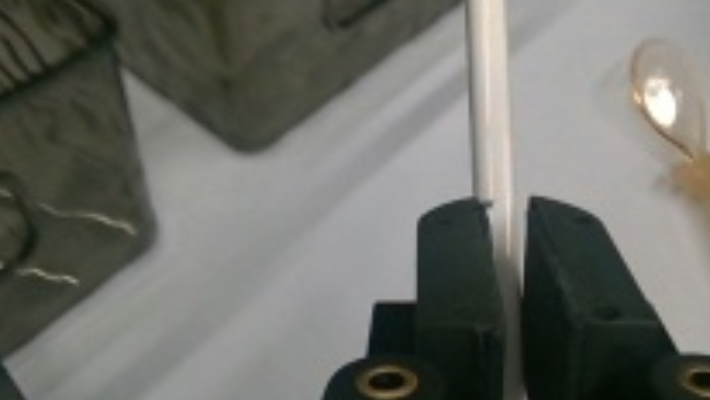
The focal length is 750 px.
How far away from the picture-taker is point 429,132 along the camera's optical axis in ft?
0.830

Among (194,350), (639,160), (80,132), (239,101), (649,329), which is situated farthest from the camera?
(639,160)

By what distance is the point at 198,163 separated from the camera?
0.239 metres

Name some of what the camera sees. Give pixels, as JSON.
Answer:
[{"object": "stick", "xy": [487, 94]}]

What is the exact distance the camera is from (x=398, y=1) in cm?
25.5

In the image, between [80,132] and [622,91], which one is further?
[622,91]

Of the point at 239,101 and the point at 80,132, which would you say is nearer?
the point at 80,132

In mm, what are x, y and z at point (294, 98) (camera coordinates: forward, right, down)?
(239, -18, -32)

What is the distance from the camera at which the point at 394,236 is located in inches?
8.89

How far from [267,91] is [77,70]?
2.84 inches

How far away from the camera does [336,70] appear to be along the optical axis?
0.816ft

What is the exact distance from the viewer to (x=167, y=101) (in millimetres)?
254

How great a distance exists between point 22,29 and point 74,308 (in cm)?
7.3

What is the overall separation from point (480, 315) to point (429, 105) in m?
0.191

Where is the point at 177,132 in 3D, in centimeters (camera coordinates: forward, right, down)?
(24.7, -5.6, -2.2)

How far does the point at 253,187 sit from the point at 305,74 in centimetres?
3.9

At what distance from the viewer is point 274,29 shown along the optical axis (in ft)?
0.688

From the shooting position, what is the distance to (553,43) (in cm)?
28.6
